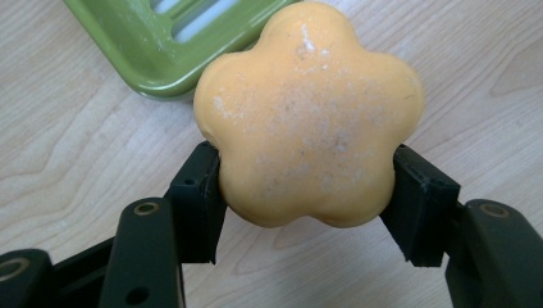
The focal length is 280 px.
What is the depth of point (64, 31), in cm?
14.7
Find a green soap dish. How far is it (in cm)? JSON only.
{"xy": [160, 37], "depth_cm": 14.2}
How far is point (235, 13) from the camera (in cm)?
13.9
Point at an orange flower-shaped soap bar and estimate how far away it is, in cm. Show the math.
Pixel: (310, 103)
Endpoints: (237, 212), (364, 49)
Size in pixels = √((364 − 237)² + (212 − 49)²) = 207 px
Physical size ≈ 5.7 cm
Depth = focal length × physical size ÷ size in pixels = 280 × 5.7 ÷ 207 = 7.7 cm
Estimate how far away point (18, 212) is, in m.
0.16
